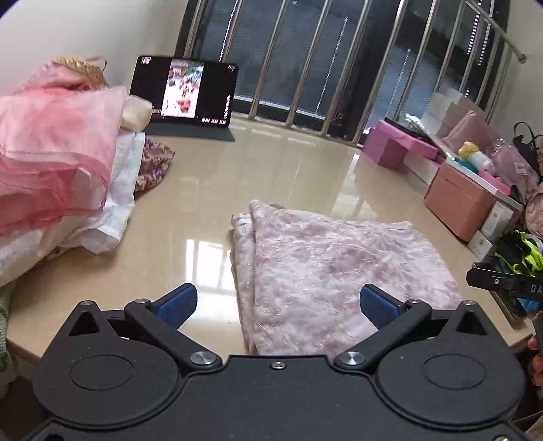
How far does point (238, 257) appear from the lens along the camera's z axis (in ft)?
0.81

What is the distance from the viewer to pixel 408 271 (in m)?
0.27

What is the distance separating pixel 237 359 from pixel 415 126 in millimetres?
974

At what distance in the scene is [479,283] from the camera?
186 millimetres

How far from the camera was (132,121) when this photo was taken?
0.30 m

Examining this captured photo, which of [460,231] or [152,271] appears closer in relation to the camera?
[152,271]

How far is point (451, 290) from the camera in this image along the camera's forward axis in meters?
0.25

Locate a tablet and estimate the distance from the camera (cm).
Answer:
(185, 92), 58.6 cm

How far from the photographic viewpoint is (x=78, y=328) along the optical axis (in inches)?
2.58

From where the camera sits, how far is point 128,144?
11.31 inches

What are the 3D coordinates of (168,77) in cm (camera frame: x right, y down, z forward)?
(-29.6, -39.5, 55.5)

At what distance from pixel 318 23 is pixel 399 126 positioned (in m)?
0.44

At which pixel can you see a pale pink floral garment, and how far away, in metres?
(326, 271), 0.220 metres

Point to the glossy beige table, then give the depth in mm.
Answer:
(265, 170), 486 mm

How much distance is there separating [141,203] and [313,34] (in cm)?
77.8

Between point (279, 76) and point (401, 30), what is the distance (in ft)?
1.71

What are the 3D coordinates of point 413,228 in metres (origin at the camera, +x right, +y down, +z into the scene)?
(0.213, 0.009, 0.358)

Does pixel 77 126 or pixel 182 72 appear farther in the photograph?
pixel 182 72

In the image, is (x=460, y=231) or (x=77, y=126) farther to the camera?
(x=460, y=231)

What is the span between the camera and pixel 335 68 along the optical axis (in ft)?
2.59
